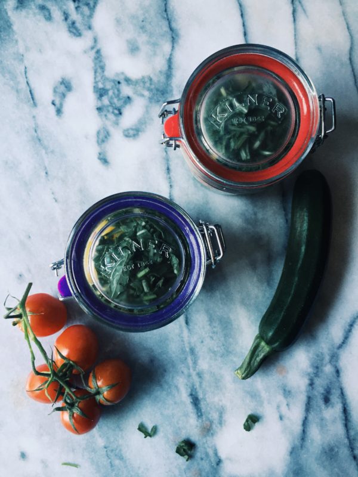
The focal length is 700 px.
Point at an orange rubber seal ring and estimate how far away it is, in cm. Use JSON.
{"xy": [301, 134], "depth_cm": 51.2}
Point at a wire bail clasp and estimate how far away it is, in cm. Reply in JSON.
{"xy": [323, 120], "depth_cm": 51.8}
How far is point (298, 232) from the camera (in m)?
0.546
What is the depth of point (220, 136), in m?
0.507
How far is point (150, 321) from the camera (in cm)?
51.0
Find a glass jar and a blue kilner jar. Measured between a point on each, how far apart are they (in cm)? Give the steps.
Glass jar: at (246, 118), depth ≈ 49.8 cm
Blue kilner jar: at (138, 260), depth ≈ 49.4 cm
Gap across the image ≈ 12.6 cm
Depth gap = 49.8 − 49.4 = 0.4 cm
Distance = √(gap across the image² + depth gap²) = √(12.6² + 0.4²) = 12.6 cm
